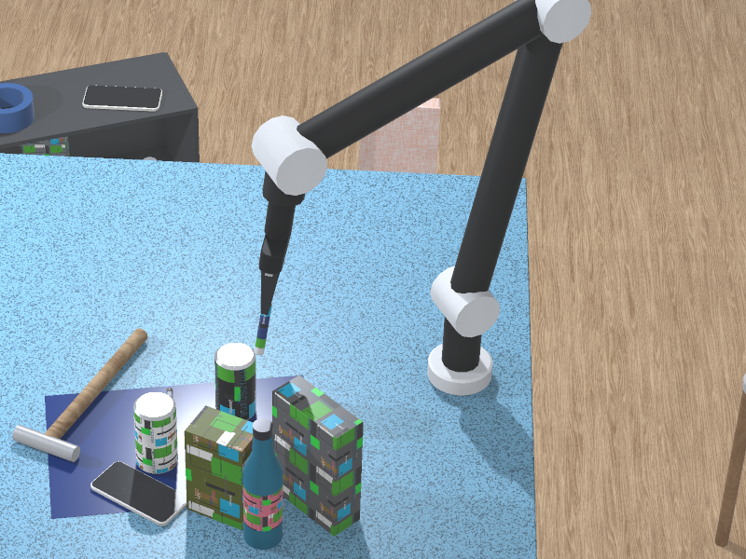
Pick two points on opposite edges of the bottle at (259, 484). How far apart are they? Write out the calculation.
Real span: about 5.7 cm
Edge pixels: (243, 484), (282, 484)
Span in pixels = 282 - 243 = 39 px
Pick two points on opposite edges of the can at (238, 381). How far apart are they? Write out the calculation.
Real span: about 6.3 cm
Edge pixels: (216, 382), (255, 381)
Span in pixels = sqrt((255 - 216)^2 + (382 - 381)^2) = 39 px
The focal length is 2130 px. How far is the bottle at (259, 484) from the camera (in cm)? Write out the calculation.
Depth = focal length * real span / span in pixels = 2130 * 5.7 / 39 = 311.3 cm
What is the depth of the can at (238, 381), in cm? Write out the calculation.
Depth = focal length * real span / span in pixels = 2130 * 6.3 / 39 = 344.1 cm
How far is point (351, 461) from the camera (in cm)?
320.9
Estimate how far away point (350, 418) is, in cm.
318.4
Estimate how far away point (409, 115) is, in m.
4.790
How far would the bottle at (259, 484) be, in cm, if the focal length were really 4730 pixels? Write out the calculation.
Depth = focal length * real span / span in pixels = 4730 * 5.7 / 39 = 691.3 cm
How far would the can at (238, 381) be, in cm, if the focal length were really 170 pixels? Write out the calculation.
Depth = focal length * real span / span in pixels = 170 * 6.3 / 39 = 27.5 cm
